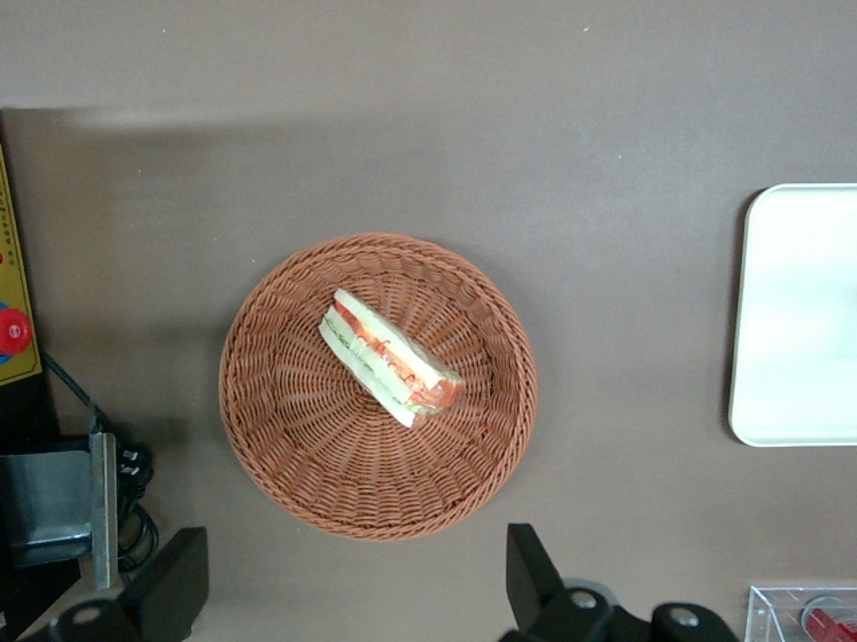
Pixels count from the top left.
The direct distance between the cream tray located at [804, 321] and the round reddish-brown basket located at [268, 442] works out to 55.6 centimetres.
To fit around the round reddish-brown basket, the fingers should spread 29.3 centimetres.
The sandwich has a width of 5.5 centimetres.
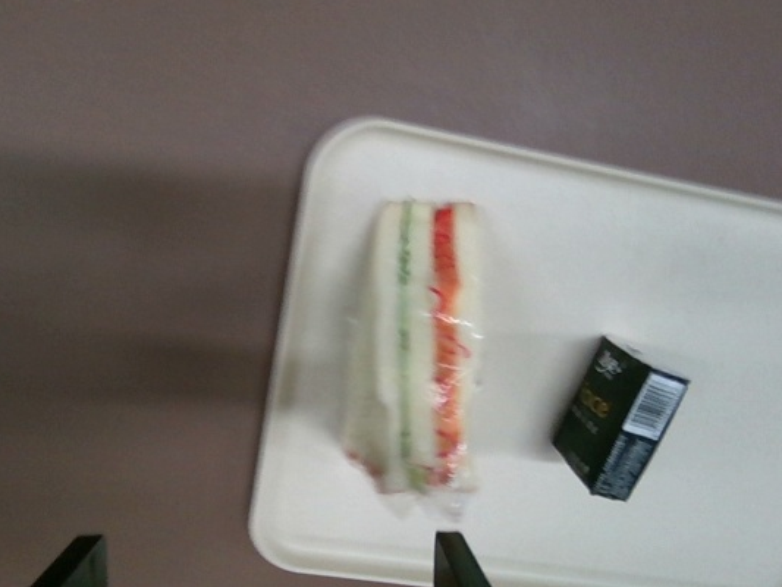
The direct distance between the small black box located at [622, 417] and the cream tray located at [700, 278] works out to 10.0 centimetres.
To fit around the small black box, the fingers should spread 5.1 centimetres.
